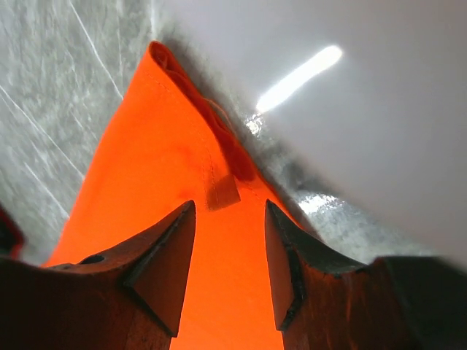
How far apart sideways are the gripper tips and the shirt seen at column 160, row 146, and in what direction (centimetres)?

left 4.6 centimetres

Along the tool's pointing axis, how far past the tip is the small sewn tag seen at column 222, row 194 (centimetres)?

1.3 centimetres

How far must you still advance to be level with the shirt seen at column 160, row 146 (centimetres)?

5.0 centimetres

